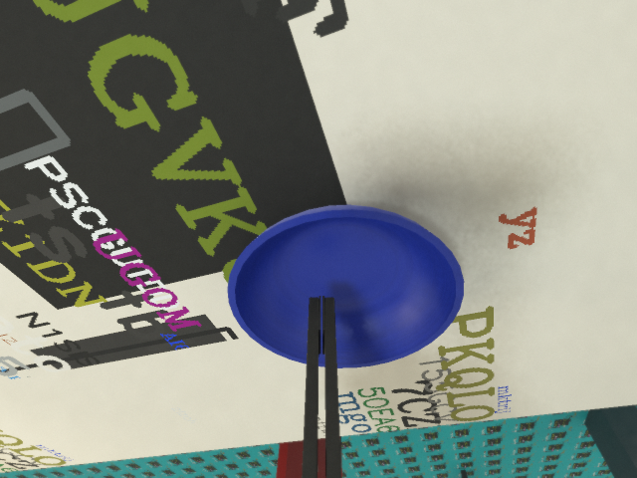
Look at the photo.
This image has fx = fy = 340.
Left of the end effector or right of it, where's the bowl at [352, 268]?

right

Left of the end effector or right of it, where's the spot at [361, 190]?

right

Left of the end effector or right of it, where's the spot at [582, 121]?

right

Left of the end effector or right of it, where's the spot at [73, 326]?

left

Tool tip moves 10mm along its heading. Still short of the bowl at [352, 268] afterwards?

yes

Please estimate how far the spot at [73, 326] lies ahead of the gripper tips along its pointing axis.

1.2in

